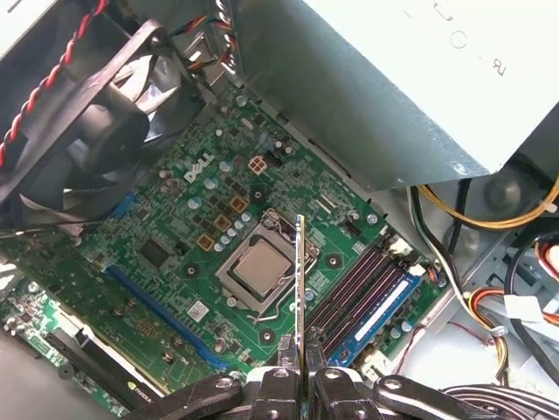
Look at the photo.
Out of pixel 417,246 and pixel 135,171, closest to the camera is pixel 135,171.
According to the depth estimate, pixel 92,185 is 18.2 cm from the camera.
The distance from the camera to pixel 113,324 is 20.0 cm.
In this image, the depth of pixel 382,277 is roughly 25.8 cm.
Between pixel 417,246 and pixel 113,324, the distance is 22.0 cm.
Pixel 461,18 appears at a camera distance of 11.9 cm.
